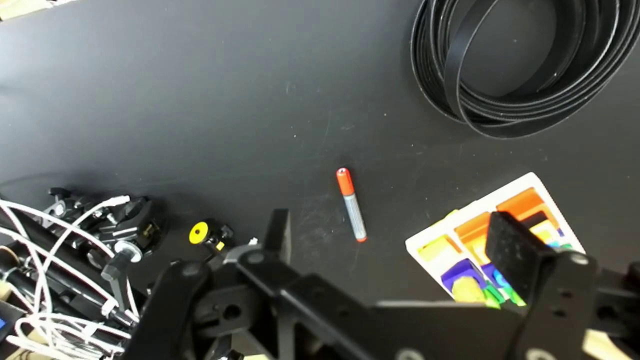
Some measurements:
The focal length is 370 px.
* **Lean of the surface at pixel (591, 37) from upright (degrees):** 4 degrees
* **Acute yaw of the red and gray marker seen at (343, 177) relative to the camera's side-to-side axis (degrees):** 74 degrees
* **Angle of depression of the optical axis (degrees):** 57 degrees
